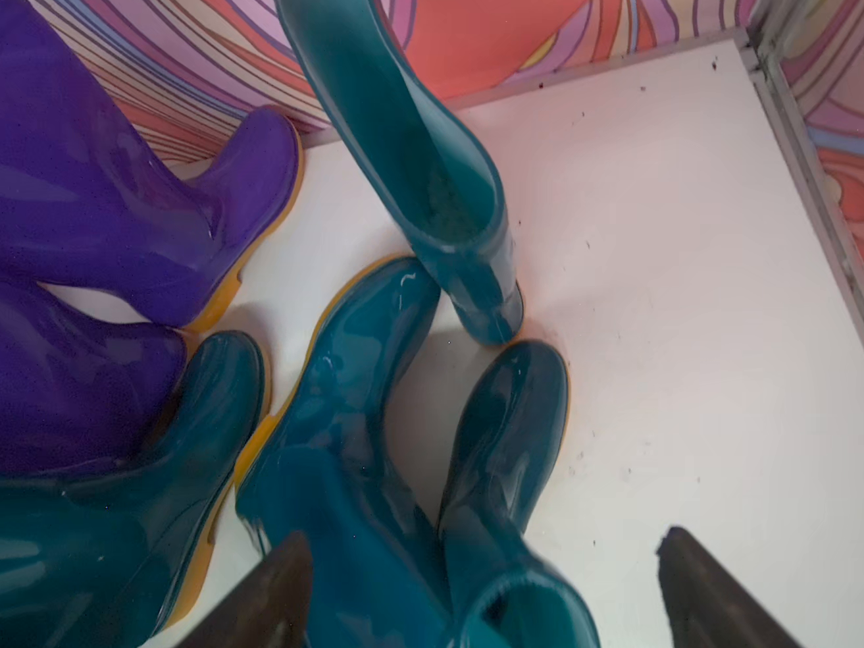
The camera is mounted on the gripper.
Which side, right or left, should the arm veer to deliberately nudge the purple boot near (21, 175)?
(1) left (2) right
Answer: 1
If the teal boot near (30, 573) were pushed sideways toward the image's nearest edge, would it go right or left?
(1) left (2) right
Answer: 1
